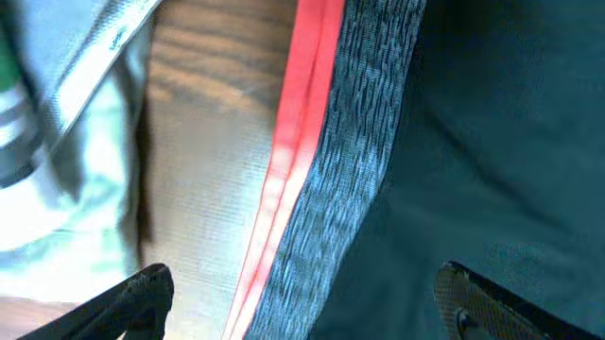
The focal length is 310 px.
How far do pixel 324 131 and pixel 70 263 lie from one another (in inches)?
5.82

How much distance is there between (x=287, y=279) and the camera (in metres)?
0.182

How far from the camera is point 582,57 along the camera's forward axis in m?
0.139

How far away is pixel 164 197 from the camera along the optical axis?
18.4cm

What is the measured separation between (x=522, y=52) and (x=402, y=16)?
2.29 inches

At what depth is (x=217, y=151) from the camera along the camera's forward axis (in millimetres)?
172

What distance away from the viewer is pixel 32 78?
4.54 inches

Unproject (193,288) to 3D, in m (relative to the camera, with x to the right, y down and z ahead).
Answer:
(-0.073, 0.077, 0.200)

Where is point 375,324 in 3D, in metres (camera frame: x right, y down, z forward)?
(0.044, 0.096, 0.190)

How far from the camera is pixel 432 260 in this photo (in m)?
0.174

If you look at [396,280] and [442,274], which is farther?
[396,280]

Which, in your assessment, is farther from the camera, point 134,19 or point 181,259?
point 181,259

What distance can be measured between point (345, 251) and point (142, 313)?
120 millimetres

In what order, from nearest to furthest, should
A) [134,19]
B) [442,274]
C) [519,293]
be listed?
[442,274]
[134,19]
[519,293]

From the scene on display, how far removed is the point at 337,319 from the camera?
19.1cm

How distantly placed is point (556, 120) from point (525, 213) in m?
0.050

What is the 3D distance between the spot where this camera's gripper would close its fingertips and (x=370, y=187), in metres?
0.084

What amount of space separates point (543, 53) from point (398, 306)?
0.153m

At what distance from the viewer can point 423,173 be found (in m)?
0.162

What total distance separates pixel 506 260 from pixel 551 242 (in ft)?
0.080

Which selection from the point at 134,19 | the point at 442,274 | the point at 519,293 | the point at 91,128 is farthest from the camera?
the point at 519,293

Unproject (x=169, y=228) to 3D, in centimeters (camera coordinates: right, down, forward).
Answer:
(-8.4, 3.6, 18.9)

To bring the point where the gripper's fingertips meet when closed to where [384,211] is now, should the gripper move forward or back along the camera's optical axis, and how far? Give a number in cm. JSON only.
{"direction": "forward", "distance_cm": 7.4}

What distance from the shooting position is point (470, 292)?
0.252ft

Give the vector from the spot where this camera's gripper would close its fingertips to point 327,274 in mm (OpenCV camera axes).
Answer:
(14, 28, 86)

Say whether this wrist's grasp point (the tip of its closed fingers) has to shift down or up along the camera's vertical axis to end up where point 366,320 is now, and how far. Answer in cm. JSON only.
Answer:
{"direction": "down", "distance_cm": 6.0}
